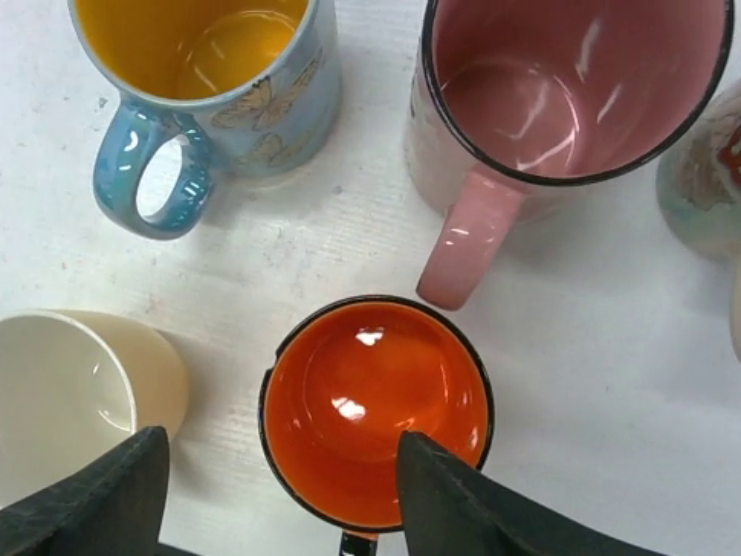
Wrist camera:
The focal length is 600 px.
The way the orange-lined black mug at (376, 404) must go, vertically in the frame, to land at the pink mug at (572, 92) is up.
Since the pink mug at (572, 92) won't move, the orange-lined black mug at (376, 404) must go to the right in the image to meet it.
Since the orange-lined black mug at (376, 404) won't move, the cream mug at (54, 404) must go to the right in the image to meet it.
For the cream mug at (54, 404) versus the pink mug at (572, 92) in the camera frame, the vertical direction is down.
